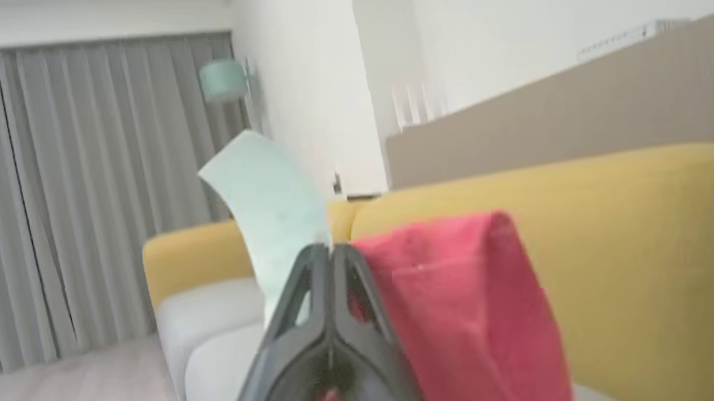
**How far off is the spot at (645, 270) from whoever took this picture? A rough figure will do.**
0.7 m

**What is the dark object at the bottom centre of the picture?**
The gripper's fingers

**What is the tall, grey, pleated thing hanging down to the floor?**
A curtain

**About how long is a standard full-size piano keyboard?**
About 1.2 metres

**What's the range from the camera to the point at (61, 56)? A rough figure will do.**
3.2 m

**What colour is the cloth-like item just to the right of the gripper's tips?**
It is pinkish red.

